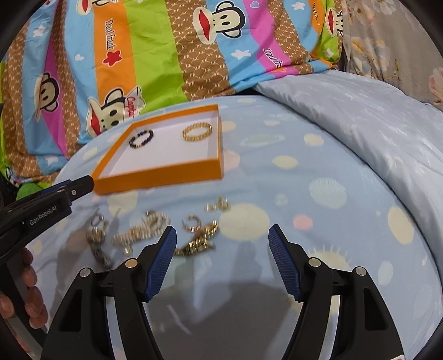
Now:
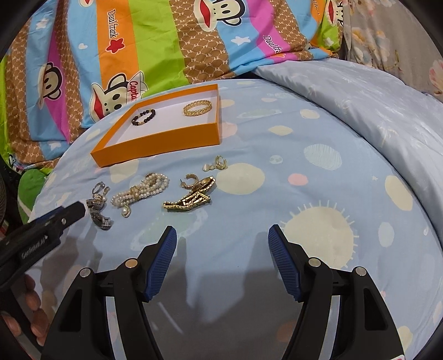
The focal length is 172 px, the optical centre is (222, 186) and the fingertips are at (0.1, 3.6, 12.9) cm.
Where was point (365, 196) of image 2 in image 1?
[368, 235]
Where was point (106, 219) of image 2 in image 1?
[107, 258]
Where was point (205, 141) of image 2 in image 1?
[206, 175]
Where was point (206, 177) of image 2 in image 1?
[209, 222]
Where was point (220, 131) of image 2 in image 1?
[222, 162]
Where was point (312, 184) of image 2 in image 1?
[317, 226]
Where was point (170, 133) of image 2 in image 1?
[170, 166]
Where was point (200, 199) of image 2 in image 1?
[204, 245]
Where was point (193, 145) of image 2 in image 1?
[193, 178]
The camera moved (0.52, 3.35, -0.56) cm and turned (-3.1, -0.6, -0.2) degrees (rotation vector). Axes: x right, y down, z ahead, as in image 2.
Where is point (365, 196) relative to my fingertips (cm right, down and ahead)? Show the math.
In image 1: (368, 235)
Lens distortion: too large to triangulate
Depth by eye ≈ 12.9 cm
Right of the camera ≈ 14.5 cm
Down from the camera ≈ 1.0 cm
Offset = (right, down, depth) − fingertips = (14.5, 1.0, 12.9) − (0.1, 3.6, 12.9) = (14.4, -2.6, 0.0) cm
Between the fingers? no
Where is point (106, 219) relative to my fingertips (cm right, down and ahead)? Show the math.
In image 1: (107, 258)
Lens distortion: too large to triangulate
Depth by eye ≈ 15.1 cm
Right of the camera ≈ -12.5 cm
Down from the camera ≈ 3.5 cm
Offset = (right, down, depth) − fingertips = (-12.5, 3.5, 15.1) − (0.1, 3.6, 12.9) = (-12.6, -0.1, 2.2) cm
Between the fingers? no
